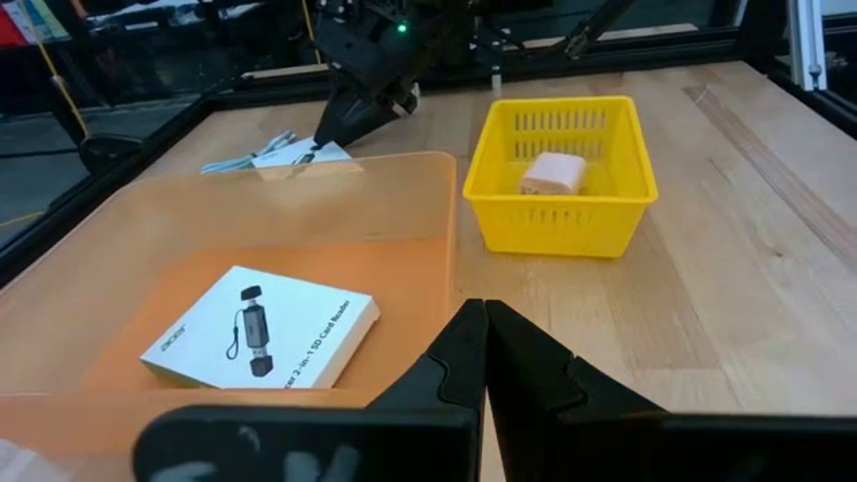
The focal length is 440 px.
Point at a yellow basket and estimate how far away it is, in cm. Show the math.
Position in the image: (581, 225)
Endpoints: (468, 176), (654, 176)
Span in the image = 654 - 468 = 186 px
True span ≈ 11.2 cm
Distance from the camera = focal length · true span / span in the image = 440 · 11.2 / 186 = 26.5 cm
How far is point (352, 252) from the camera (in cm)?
33.3
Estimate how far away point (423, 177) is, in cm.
30.6
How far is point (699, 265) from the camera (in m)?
0.275
